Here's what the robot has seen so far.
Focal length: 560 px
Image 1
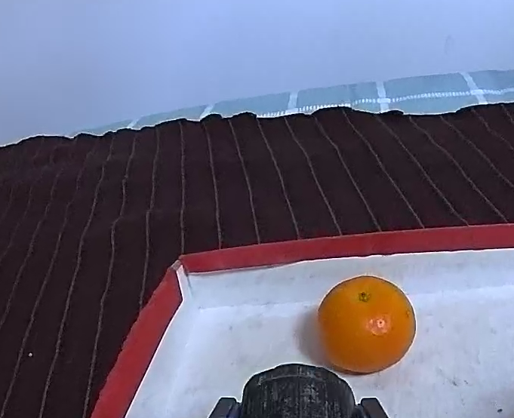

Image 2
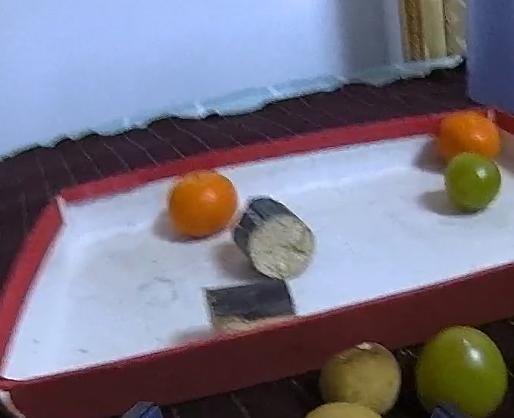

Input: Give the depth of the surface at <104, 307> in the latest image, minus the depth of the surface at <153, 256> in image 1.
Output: -7.1 centimeters
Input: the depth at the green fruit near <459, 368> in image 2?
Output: 16.7 centimeters
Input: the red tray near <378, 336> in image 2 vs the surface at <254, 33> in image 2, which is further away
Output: the surface at <254, 33> in image 2
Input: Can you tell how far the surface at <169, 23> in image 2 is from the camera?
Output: 86.6 centimeters
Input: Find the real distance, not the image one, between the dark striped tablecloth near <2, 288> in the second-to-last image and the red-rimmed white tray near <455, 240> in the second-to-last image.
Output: 29.1 centimeters
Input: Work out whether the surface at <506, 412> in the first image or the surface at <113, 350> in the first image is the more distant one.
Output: the surface at <113, 350> in the first image
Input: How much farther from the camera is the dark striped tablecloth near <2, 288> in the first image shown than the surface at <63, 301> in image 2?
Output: 6.8 centimeters
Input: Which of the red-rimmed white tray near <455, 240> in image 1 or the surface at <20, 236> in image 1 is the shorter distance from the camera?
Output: the red-rimmed white tray near <455, 240> in image 1
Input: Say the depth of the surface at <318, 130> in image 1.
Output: 46.5 centimeters
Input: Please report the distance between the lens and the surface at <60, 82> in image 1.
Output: 91.3 centimeters
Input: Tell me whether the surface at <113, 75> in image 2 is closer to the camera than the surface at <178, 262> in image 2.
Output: no
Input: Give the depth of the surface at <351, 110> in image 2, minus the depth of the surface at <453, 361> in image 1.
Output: 30.6 centimeters
